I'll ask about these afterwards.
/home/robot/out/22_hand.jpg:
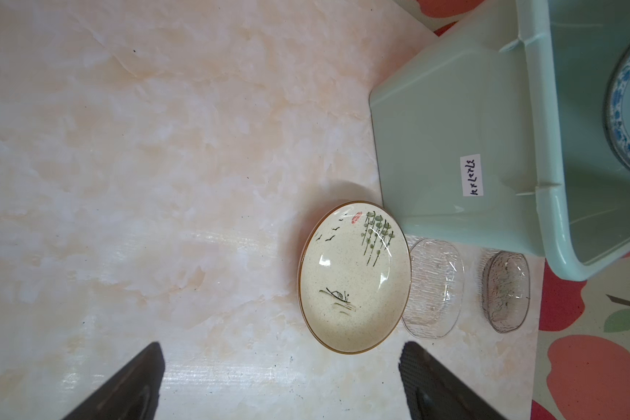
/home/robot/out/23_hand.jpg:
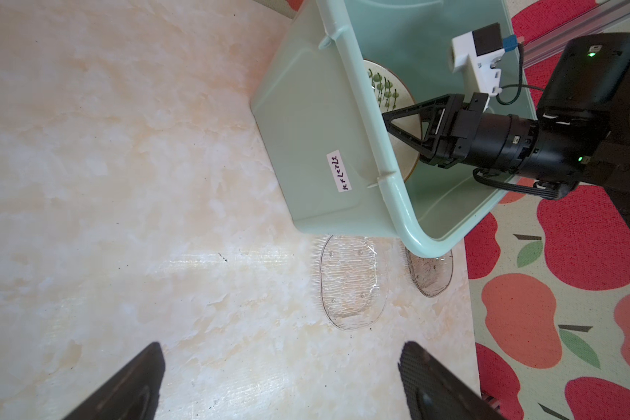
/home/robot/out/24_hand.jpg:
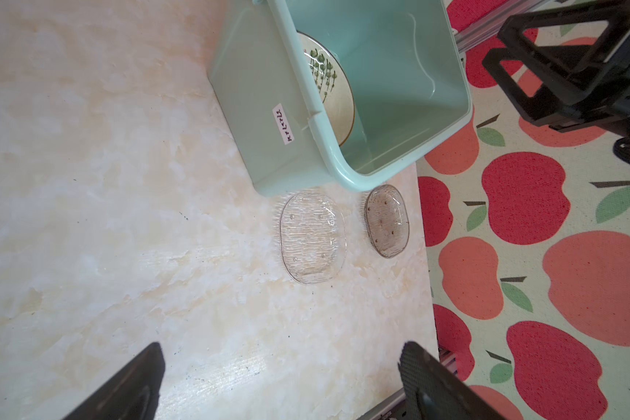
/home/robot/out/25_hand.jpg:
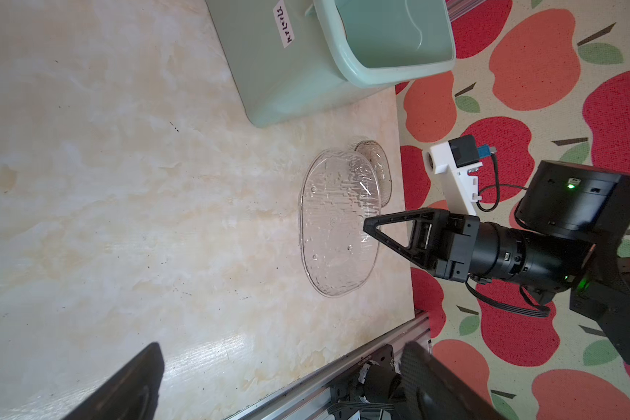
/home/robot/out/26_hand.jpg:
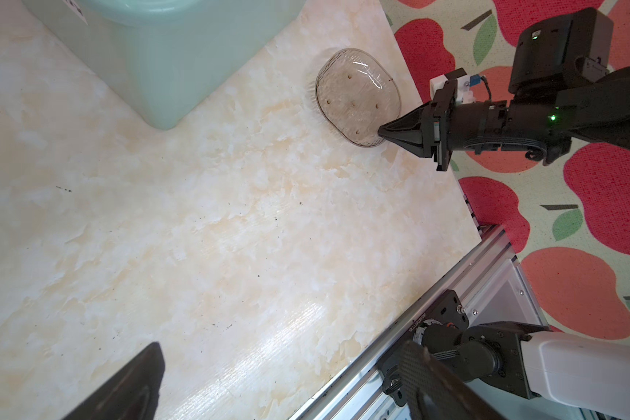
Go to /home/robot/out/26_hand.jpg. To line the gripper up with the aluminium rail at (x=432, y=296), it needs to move 263 mm right.
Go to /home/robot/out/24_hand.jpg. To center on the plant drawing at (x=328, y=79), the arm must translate right.
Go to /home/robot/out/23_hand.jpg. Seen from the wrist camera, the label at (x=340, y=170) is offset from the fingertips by 57 mm right.
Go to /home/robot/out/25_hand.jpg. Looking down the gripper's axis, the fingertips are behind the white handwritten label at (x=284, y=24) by 255 mm.
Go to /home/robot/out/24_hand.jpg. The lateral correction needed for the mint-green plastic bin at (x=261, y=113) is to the left.
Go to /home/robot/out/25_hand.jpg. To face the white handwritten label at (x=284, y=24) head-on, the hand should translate 5 mm right and 139 mm up.
